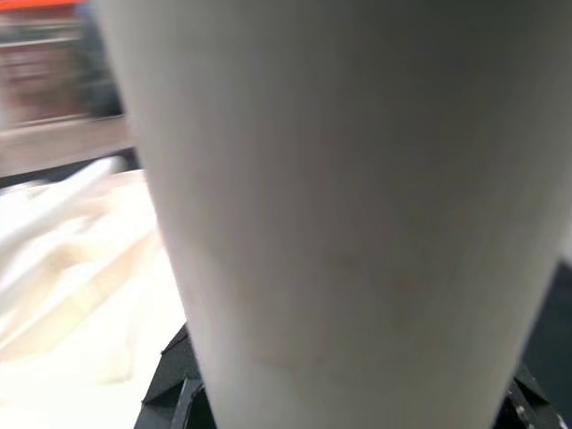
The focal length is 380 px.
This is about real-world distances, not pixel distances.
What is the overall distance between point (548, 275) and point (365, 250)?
3.2 centimetres

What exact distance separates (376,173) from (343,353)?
0.03 metres

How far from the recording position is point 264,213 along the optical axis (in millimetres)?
43

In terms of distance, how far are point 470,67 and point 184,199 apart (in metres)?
0.04

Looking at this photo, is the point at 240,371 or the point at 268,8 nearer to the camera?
the point at 268,8

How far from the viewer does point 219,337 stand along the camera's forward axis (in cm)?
5.7

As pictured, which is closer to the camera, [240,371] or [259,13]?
[259,13]

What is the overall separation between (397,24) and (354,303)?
0.102 feet

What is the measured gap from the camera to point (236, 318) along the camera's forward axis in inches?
2.08

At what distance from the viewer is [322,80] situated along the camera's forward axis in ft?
0.12

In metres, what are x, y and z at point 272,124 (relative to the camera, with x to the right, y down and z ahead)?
(-0.001, -0.009, 0.038)

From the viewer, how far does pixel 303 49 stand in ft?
0.11

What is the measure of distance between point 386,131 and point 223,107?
0.02 m

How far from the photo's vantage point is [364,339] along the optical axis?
50 mm

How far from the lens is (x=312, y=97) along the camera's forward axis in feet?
0.12

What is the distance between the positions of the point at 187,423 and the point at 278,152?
0.05 meters

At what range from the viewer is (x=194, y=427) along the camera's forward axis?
6.3cm

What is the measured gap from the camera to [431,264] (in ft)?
0.15

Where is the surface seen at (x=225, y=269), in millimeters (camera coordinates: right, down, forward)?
(-8, 7, 49)

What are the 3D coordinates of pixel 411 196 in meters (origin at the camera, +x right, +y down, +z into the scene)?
(0.013, -0.002, 0.040)
